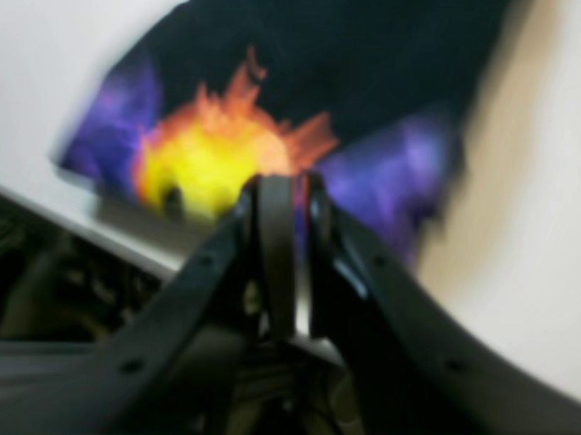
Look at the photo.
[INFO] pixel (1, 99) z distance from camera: 0.302 m.
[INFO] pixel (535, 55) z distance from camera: 0.191 m.
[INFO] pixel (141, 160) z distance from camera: 0.207 m.
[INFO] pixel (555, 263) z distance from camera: 0.159 m.
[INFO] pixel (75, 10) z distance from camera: 0.310 m.
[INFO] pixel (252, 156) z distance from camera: 0.197 m.
